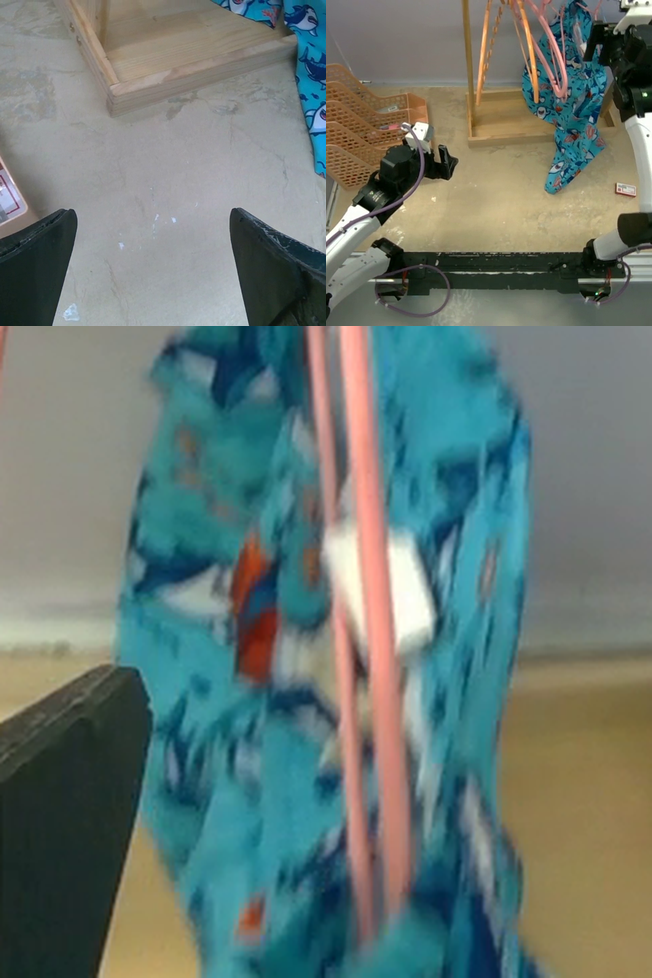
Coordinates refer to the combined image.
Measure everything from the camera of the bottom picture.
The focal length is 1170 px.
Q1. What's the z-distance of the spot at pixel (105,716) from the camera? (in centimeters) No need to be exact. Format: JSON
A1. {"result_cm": 14}

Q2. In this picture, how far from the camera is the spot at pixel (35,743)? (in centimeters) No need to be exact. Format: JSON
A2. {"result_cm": 12}

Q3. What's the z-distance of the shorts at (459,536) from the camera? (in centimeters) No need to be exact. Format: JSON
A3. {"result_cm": 24}

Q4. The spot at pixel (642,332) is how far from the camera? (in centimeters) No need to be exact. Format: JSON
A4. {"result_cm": 50}

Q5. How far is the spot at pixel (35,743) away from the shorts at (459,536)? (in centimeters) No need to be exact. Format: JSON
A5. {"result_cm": 14}

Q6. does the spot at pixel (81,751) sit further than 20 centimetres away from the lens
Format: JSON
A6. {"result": false}

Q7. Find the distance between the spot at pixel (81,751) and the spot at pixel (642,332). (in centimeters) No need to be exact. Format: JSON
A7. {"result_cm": 43}

